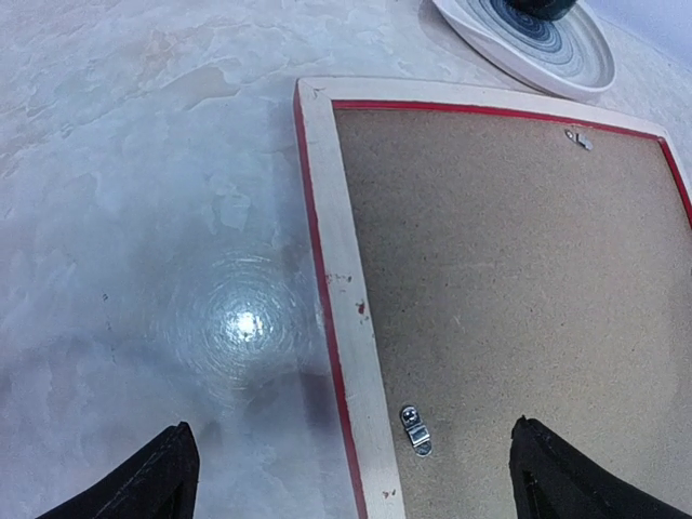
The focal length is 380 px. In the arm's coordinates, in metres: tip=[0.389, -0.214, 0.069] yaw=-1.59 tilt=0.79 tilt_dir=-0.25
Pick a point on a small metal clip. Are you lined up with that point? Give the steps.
Small metal clip: at (418, 435)
Where the gripper would land if lowered straight down: (319, 424)
Offset right in the image ≈ 0.041 m
Offset up in the image ≈ -0.005 m
Image right, in the arm's axes = (cos(yaw), sin(yaw)) = (cos(-1.59), sin(-1.59)) = (-0.019, -1.000)
Image up, in the arm's axes = (-sin(yaw), cos(yaw)) = (1.000, -0.019)
Move = offset right * image right + offset up * image up = 0.041 * (-0.019, -1.000) + (-0.005) * (1.000, -0.019) = (-0.006, -0.041) m
New position = tip + move = (0.389, -0.214) + (-0.006, -0.041) = (0.383, -0.255) m
Length of the move = sqrt((-0.006)^2 + (-0.041)^2) = 0.041 m
Lined up (within 0.02 m)? 0.041 >= 0.02, so no
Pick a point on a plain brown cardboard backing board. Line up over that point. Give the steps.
Plain brown cardboard backing board: at (527, 256)
Where the gripper would land if lowered straight down: (319, 424)
Offset right in the image ≈ 0.107 m
Offset up in the image ≈ 0.075 m
Image right, in the arm's axes = (cos(yaw), sin(yaw)) = (cos(-1.59), sin(-1.59)) = (-0.019, -1.000)
Image up, in the arm's axes = (-sin(yaw), cos(yaw)) = (1.000, -0.019)
Move = offset right * image right + offset up * image up = 0.107 * (-0.019, -1.000) + 0.075 * (1.000, -0.019) = (0.073, -0.108) m
New position = tip + move = (0.389, -0.214) + (0.073, -0.108) = (0.462, -0.322) m
Length of the move = sqrt(0.073^2 + (-0.108)^2) = 0.130 m
Lined up before the move (within 0.02 m)? 0.130 >= 0.02, so no
